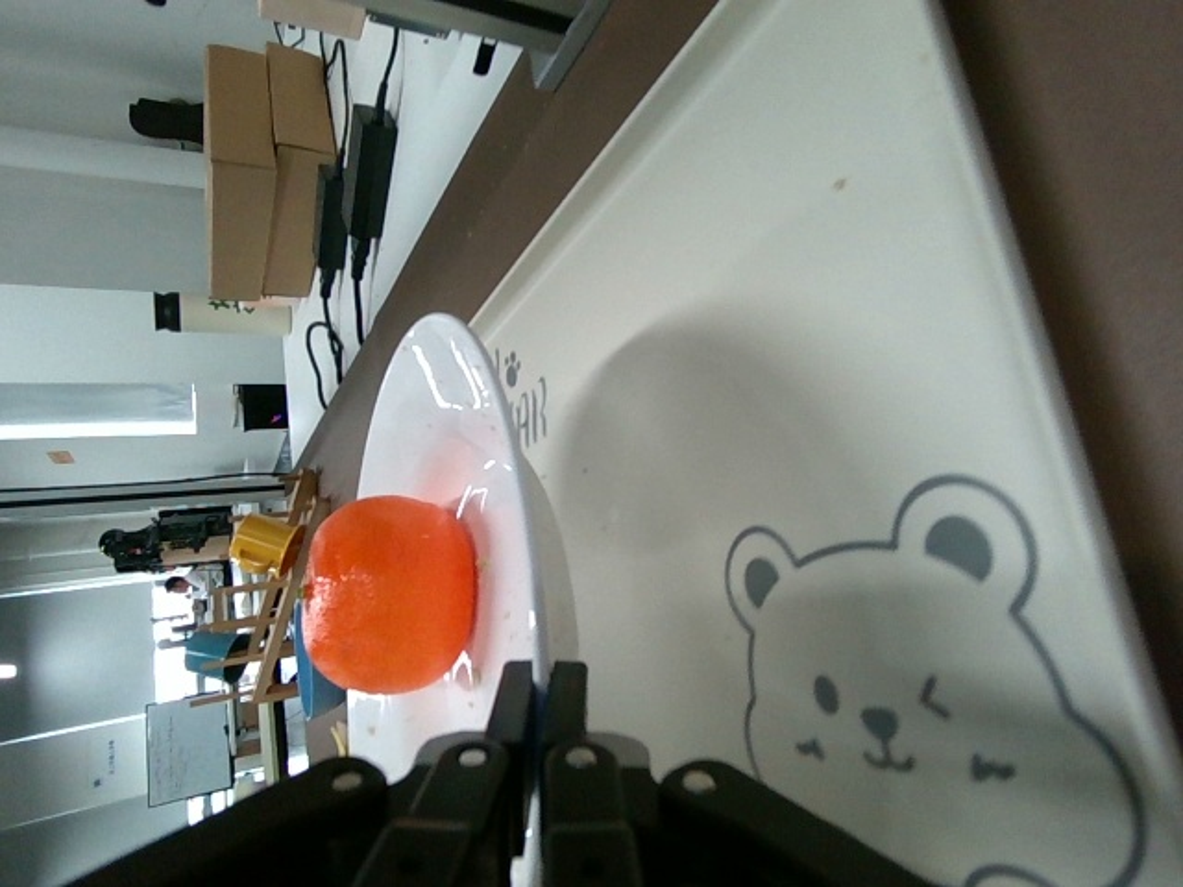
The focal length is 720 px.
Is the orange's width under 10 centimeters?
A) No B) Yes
B
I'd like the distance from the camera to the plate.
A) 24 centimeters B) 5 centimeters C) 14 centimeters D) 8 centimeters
A
